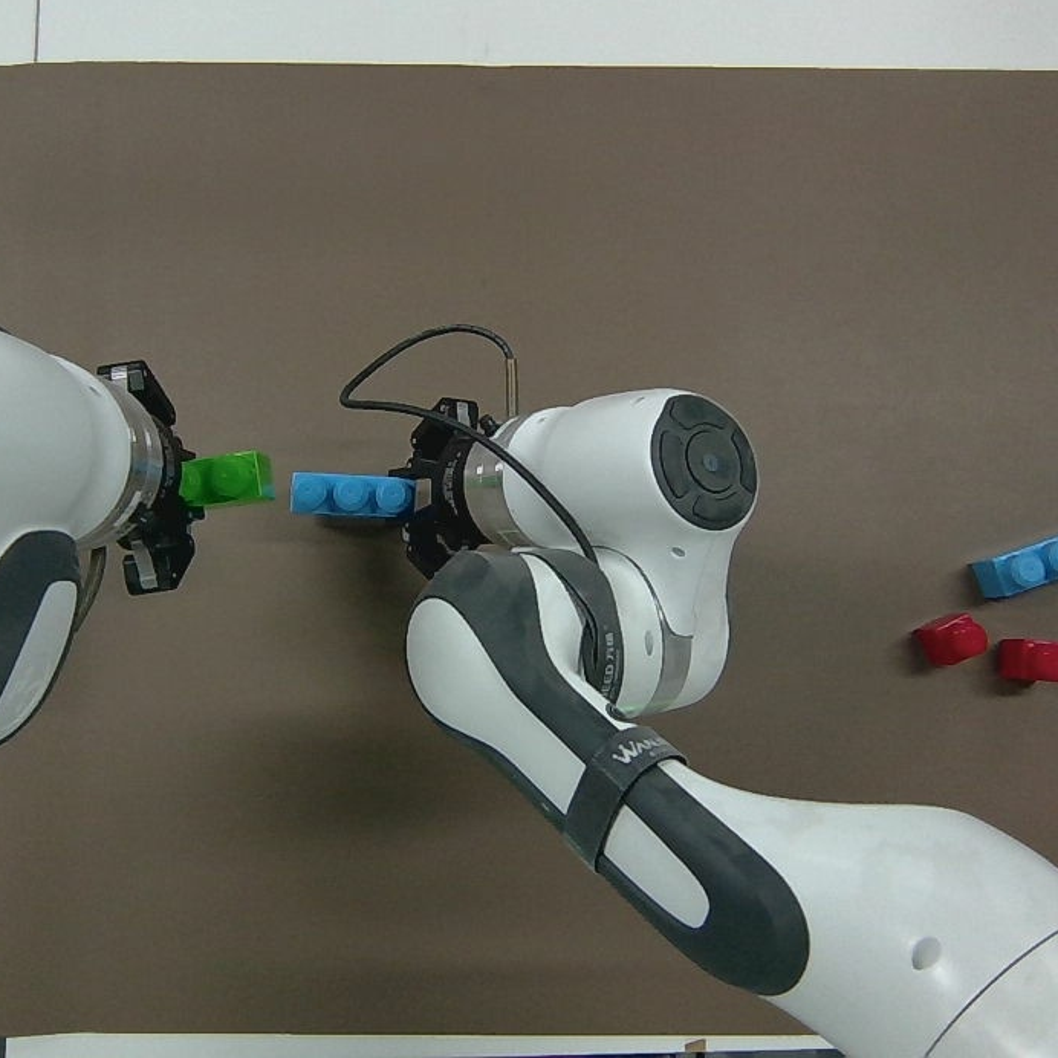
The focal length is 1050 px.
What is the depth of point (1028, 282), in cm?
88.0
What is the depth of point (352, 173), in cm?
88.9
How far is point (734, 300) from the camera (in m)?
0.880
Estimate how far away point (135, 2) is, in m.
0.910
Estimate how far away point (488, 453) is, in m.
0.630
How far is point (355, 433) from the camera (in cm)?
87.0
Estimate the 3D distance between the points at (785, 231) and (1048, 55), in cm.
28.2
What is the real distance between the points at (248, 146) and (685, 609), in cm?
58.8
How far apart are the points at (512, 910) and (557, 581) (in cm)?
41.0
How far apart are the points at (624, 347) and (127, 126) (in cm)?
46.4
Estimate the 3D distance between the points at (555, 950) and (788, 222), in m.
0.625
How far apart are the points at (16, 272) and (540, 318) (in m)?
0.441
